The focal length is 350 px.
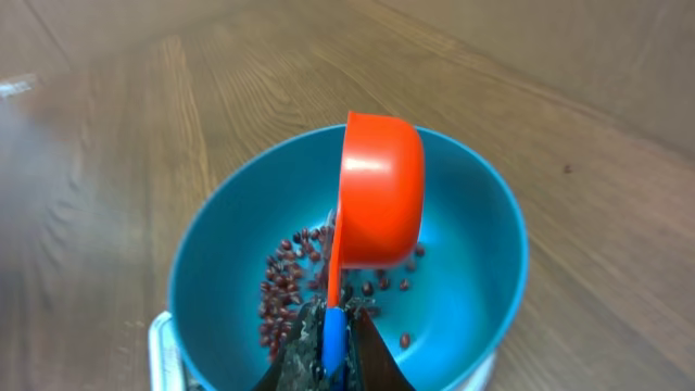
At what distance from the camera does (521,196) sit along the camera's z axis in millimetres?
290

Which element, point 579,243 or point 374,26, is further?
point 374,26

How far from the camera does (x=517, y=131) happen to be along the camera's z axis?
345 millimetres

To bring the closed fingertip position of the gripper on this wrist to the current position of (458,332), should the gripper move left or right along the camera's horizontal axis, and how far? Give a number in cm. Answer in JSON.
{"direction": "right", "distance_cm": 5.9}

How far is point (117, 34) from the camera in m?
0.731

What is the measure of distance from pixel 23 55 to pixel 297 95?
0.617 metres

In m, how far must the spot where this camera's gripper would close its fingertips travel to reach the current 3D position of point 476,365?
0.052

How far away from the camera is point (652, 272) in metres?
0.227

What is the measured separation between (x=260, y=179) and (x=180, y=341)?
10.8 cm

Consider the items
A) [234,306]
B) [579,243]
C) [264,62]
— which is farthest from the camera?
[264,62]

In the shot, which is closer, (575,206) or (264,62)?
(575,206)

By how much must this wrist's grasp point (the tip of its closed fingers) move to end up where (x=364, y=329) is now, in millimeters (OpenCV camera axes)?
(4, -6, -19)

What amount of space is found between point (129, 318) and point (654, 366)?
1.160ft

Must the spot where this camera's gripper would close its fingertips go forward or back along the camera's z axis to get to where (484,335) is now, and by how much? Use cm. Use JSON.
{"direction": "forward", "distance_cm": 6.1}

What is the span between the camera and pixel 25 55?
689 mm

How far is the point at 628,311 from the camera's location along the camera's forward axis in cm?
21.3

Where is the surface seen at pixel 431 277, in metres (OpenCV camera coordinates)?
(0.052, 0.050, 0.212)

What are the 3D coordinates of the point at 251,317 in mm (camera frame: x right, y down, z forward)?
(-55, 73, 206)

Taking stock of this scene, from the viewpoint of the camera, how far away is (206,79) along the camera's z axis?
0.581 meters

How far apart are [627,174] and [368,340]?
313 mm

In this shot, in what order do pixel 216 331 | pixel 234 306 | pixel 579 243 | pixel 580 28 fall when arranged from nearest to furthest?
1. pixel 216 331
2. pixel 234 306
3. pixel 579 243
4. pixel 580 28

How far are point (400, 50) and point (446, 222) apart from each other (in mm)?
375

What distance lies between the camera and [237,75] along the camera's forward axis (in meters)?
0.568

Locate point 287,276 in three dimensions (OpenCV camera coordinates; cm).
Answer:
(-3.7, 5.3, 22.7)

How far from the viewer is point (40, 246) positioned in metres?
0.368

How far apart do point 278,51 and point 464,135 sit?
38.7cm

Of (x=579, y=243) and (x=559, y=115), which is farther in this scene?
(x=559, y=115)
